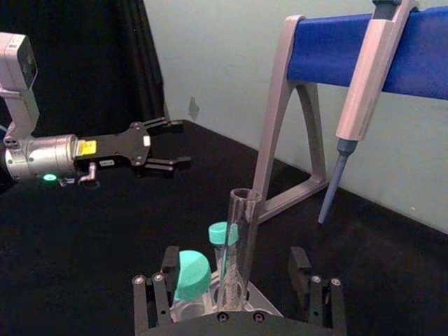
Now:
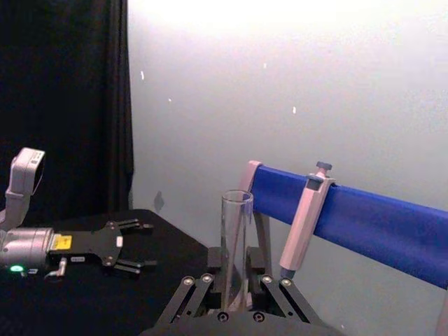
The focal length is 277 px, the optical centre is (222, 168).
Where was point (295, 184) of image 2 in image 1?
[355, 28]
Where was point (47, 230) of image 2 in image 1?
[69, 136]
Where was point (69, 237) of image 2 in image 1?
[93, 142]
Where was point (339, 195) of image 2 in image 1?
[425, 23]
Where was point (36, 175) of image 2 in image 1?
[23, 65]
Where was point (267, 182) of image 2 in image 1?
[313, 38]
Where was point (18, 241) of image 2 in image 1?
[41, 149]
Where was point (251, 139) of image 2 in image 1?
[288, 0]
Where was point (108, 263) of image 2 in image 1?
[138, 163]
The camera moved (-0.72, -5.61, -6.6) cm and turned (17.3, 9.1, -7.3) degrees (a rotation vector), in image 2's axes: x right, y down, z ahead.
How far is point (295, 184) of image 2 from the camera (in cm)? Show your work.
Match in image 1: (355, 28)
Lens distortion: small
Corrected for the turn = (355, 28) rotated by (-17.3, -9.1, 7.3) degrees = (305, 139)
Shift in y = 139 - 184 = -45 px
Pixels from centre = 139 - 168 = -29 px
Depth = (focal length * move down - pixels from centre * move ahead) / shift = (277 * (-5.61) - (-29) * (-6.6)) / (-45) = (-1553.97 - 191.4) / (-45) = -1745.37 / (-45) = 38.8 cm
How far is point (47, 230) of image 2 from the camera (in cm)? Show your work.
Match in image 1: (69, 136)
Lens distortion: small
Corrected for the turn = (69, 136) rotated by (-17.3, -9.1, 7.3) degrees = (6, 197)
Shift in x = 6 - 47 = -41 px
Pixels from centre = 6 - 222 = -216 px
Depth = (focal length * move right - pixels from centre * move ahead) / shift = (277 * (-0.72) - (-216) * (-6.6)) / (-41) = (-199.44 - 1425.6) / (-41) = -1625.04 / (-41) = 39.6 cm
